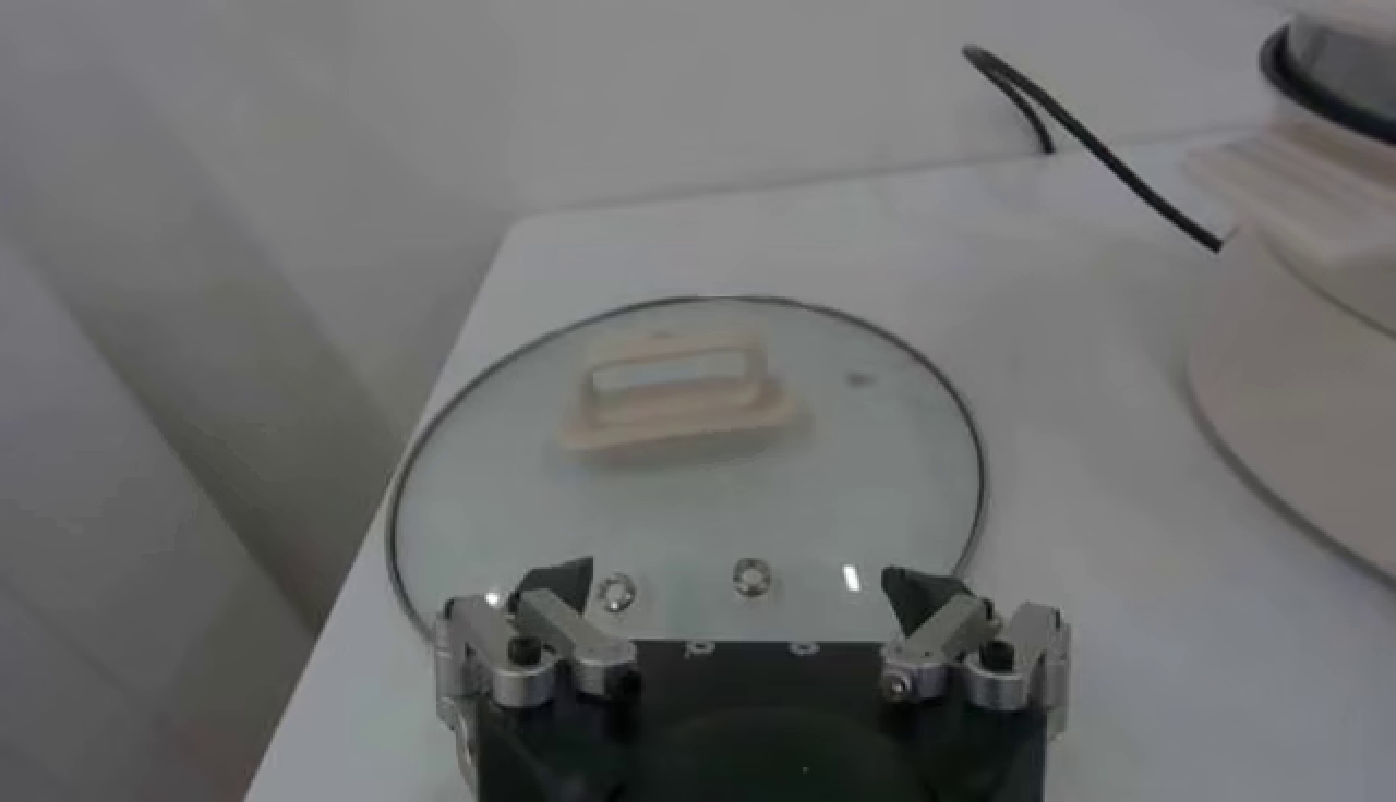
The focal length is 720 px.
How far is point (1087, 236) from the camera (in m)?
0.483
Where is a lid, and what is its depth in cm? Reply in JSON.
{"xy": [725, 443], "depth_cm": 35.2}
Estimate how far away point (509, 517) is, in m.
0.327
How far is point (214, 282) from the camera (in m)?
0.630
